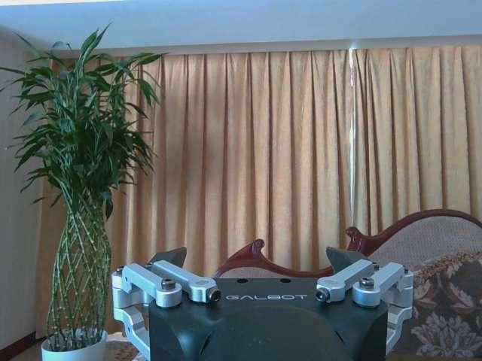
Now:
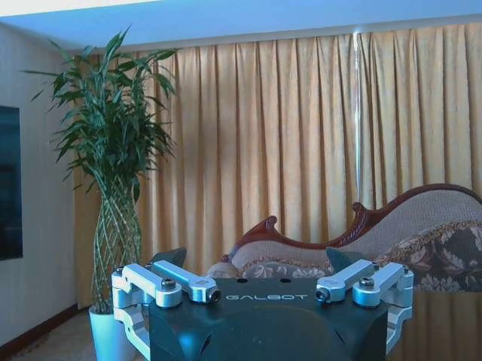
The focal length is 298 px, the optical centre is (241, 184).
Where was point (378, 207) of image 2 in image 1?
[374, 233]
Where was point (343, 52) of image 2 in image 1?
[338, 67]
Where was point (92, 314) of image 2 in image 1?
[44, 351]
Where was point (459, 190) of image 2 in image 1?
[462, 217]
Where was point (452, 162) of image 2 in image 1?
[450, 187]
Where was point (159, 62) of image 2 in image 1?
[143, 67]
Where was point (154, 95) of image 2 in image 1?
[136, 102]
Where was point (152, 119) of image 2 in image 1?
[130, 128]
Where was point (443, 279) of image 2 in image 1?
[451, 319]
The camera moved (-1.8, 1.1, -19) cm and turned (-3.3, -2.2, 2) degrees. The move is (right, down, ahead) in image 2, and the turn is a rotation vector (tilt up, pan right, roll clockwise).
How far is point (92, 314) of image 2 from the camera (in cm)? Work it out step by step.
Match in image 1: (44, 351)
Lens distortion: small
Corrected for the turn = (44, 351) rotated by (3.3, 2.2, -2) degrees = (71, 332)
Parallax in x = 71 - 92 = -21 px
Pixels from centre = 71 - 241 = -170 px
Depth = (focal length · move right - pixels from centre · move ahead) / parallax = (298 · (-1.8) - (-170) · (-19)) / (-21) = (-536.4 - 3230) / (-21) = -3766.4 / (-21) = 179.4 cm
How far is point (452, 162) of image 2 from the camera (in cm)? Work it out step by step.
Match in image 1: (450, 187)
Lens distortion: small
Corrected for the turn = (450, 187) rotated by (3.3, 2.2, -2) degrees = (468, 162)
Parallax in x = 468 - 452 = 16 px
Pixels from centre = 468 - 241 = 227 px
Depth = (focal length · move right - pixels from centre · move ahead) / parallax = (298 · (-1.8) - 227 · (-19)) / 16 = (-536.4 - (-4313)) / 16 = 3776.6 / 16 = 236.0 cm
